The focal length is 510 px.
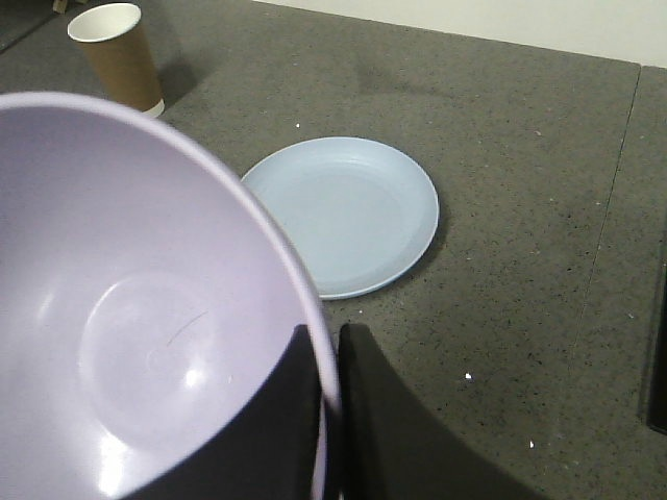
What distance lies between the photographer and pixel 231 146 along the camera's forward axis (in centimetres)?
65.2

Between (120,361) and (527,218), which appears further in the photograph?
(527,218)

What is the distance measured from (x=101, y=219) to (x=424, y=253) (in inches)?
15.69

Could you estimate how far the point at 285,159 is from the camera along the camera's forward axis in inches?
23.25

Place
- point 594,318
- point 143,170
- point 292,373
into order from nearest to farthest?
1. point 292,373
2. point 143,170
3. point 594,318

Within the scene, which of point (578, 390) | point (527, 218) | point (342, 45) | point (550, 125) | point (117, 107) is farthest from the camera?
point (342, 45)

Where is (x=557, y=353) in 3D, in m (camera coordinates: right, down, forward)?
(0.190, 0.102, 0.434)

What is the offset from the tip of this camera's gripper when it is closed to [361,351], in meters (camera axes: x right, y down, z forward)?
(0.006, -0.007, -0.020)

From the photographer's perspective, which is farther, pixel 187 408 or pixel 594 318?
pixel 594 318

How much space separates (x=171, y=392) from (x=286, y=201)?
0.42m

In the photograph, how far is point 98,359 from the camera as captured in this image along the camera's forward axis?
0.16 metres

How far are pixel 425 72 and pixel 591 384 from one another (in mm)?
468

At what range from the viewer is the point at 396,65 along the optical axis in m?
0.74

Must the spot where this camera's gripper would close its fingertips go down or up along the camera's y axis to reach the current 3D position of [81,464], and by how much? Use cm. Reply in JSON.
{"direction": "down", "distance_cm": 3.9}

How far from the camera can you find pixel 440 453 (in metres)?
0.07

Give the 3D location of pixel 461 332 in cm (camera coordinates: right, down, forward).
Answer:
(11.5, 8.9, 45.4)

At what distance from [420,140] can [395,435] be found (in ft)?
1.91

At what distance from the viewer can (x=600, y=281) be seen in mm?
474

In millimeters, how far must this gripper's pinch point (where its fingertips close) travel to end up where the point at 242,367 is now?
42

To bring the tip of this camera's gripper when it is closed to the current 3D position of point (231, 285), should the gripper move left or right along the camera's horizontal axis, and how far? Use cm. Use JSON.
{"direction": "left", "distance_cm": 2.9}

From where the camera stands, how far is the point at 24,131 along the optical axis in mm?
122

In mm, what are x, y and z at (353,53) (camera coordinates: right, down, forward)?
(34, -268, 767)

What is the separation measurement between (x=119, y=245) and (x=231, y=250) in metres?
0.04

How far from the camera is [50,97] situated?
0.12 metres

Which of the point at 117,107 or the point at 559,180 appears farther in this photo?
the point at 559,180

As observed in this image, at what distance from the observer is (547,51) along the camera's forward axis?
0.72 m

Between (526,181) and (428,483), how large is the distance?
0.55 metres
